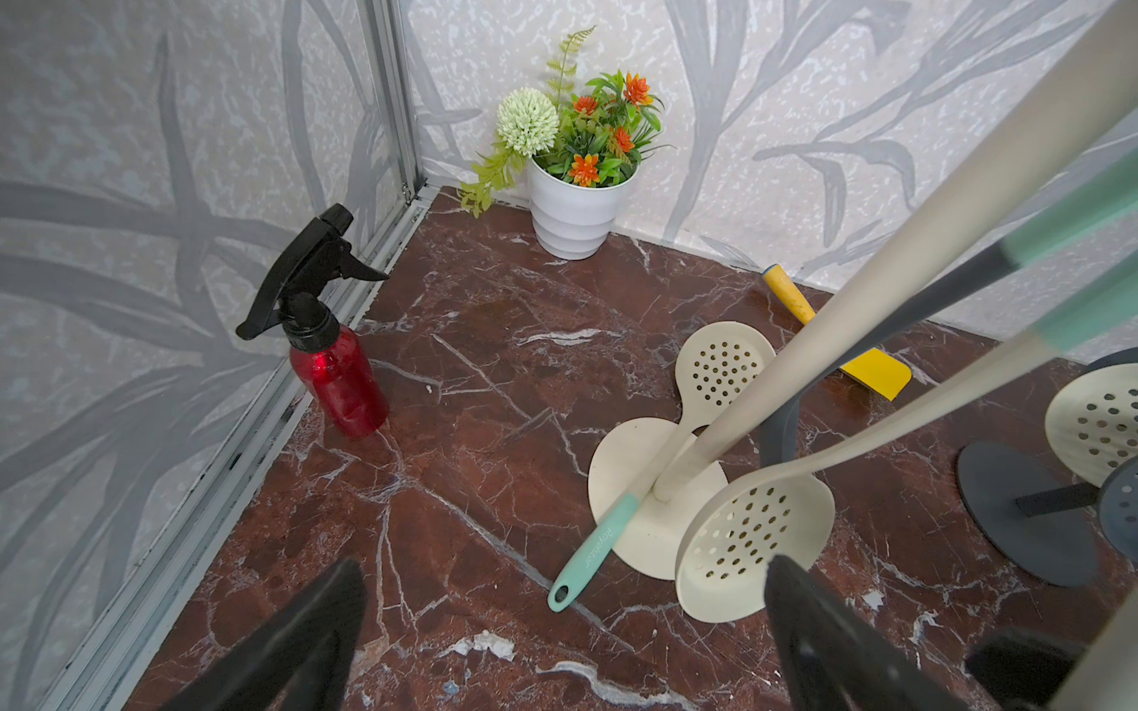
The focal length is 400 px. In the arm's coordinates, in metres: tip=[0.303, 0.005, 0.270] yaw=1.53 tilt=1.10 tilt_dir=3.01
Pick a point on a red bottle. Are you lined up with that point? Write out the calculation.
Red bottle: at (326, 356)
Spot straight below the gripper: (508, 633)
Offset right in the image: about -0.147 m
Offset up in the image: about 0.150 m
Image right, in the arm's axes = (cos(yaw), sin(yaw)) = (cos(1.53), sin(1.53)) = (0.041, 0.999)
Image up, in the arm's axes = (-sin(yaw), cos(yaw)) = (-0.999, 0.041)
Move = offset right * image right + offset up * image up = -0.147 * (0.041, 0.999) + 0.150 * (-0.999, 0.041) = (-0.156, -0.141) m
Goal = tip + move = (0.303, 0.005) + (-0.156, -0.141) = (0.147, -0.136) m
Length of the move = sqrt((-0.156)^2 + (-0.141)^2) = 0.210 m
Lined up (within 0.02 m)? 0.210 >= 0.02, so no
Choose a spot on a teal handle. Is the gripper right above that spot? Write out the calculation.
Teal handle: at (578, 571)
Spot straight below the gripper: (508, 633)
Offset right in the image: about 0.051 m
Offset up in the image: about 0.038 m
Image right, in the arm's axes = (cos(yaw), sin(yaw)) = (cos(1.53), sin(1.53)) = (0.041, 0.999)
Image up, in the arm's axes = (-sin(yaw), cos(yaw)) = (-0.999, 0.041)
Move = offset right * image right + offset up * image up = 0.051 * (0.041, 0.999) + 0.038 * (-0.999, 0.041) = (-0.036, 0.053) m
Goal = tip + move = (0.303, 0.005) + (-0.036, 0.053) = (0.267, 0.058) m
Length of the move = sqrt((-0.036)^2 + 0.053^2) = 0.064 m
Lined up (within 0.02 m)? 0.064 >= 0.02, so no
